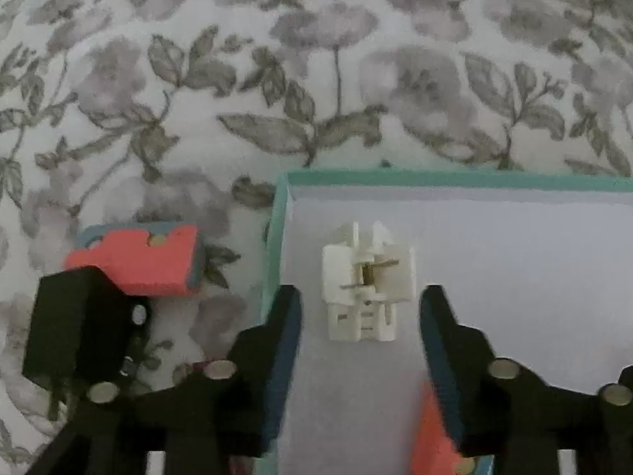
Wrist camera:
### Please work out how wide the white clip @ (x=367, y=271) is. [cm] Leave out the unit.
3.5

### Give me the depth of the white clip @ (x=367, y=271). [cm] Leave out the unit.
15.0

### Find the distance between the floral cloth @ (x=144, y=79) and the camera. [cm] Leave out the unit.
22.7

